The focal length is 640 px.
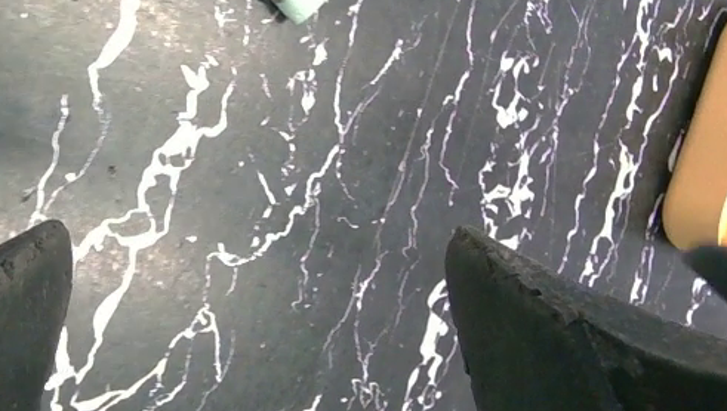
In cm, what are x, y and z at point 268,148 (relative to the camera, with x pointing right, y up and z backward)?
(-4.4, 2.6, -28.8)

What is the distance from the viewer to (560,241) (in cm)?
43.8

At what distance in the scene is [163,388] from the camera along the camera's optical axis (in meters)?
0.29

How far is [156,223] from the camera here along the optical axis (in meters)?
0.27

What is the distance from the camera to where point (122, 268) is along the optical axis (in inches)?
10.24

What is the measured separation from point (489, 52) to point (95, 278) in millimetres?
235

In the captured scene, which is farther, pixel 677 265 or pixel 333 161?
pixel 677 265

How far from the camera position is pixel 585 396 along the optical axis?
90 mm

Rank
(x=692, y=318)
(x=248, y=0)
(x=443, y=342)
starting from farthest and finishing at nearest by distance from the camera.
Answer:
(x=692, y=318) > (x=443, y=342) > (x=248, y=0)

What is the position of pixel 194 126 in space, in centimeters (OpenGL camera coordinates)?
(-7.2, 3.4, -26.4)

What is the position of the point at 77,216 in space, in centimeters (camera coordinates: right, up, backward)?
(-11.4, -0.5, -24.3)

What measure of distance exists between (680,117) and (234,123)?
1.153 ft

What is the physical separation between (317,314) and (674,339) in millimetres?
253

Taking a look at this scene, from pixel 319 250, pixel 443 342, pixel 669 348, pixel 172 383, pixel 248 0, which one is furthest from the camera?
pixel 443 342

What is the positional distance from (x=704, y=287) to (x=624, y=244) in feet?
0.44

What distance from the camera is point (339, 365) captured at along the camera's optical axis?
349 mm

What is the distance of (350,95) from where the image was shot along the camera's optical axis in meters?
0.31

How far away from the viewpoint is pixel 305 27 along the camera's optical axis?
284 mm

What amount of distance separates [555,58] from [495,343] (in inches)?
11.98

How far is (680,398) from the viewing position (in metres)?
0.07

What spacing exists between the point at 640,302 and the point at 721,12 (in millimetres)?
218

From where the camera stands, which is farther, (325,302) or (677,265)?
(677,265)

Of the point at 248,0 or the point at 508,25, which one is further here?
the point at 508,25
